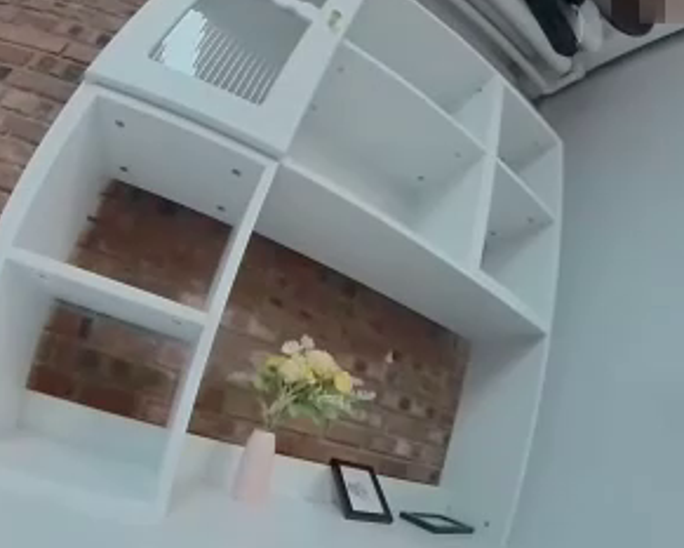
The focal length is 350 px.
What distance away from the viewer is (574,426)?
840mm

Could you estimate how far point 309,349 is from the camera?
620 mm

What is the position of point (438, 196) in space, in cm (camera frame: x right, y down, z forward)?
(22.8, -19.2, 87.3)

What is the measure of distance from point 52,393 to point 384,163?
875 mm

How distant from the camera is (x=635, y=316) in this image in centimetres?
85.9

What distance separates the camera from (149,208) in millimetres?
705

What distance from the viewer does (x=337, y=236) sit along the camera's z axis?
672 millimetres

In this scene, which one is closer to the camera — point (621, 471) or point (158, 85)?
point (158, 85)

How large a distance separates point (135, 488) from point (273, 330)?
17.71 inches

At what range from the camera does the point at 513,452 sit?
669 mm

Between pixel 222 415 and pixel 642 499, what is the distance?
1022mm

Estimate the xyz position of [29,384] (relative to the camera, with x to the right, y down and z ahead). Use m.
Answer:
(-0.573, 0.156, 0.506)

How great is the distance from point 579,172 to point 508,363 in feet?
3.125

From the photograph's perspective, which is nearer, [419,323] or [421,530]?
[421,530]

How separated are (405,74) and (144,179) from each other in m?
0.732

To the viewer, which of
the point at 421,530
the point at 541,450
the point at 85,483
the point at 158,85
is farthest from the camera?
the point at 541,450

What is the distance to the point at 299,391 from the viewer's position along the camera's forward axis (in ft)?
1.847

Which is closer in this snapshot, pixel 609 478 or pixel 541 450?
pixel 609 478

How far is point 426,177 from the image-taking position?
0.911 meters

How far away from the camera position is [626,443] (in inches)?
27.39

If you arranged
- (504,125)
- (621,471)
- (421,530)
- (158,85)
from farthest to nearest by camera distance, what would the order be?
(504,125)
(621,471)
(421,530)
(158,85)

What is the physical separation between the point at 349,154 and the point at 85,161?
56.5cm

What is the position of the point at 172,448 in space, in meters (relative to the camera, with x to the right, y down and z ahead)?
(-0.202, 0.191, 0.354)
